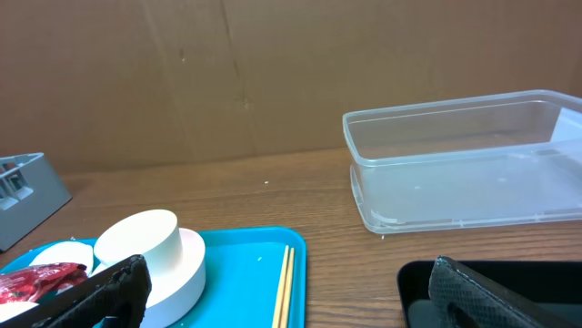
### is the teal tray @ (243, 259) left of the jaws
Yes.

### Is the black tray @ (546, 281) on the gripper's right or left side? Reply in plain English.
Relative to the gripper, the black tray @ (546, 281) is on the right.

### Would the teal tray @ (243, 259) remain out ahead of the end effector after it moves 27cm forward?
No.

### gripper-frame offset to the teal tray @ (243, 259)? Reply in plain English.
Measured from the fingertips in gripper coordinates, the teal tray @ (243, 259) lies 57mm to the left, 187mm down and 209mm forward.

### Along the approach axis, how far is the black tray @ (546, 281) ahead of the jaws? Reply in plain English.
For the fingertips to be even with the black tray @ (546, 281), the arm must advance 113mm.

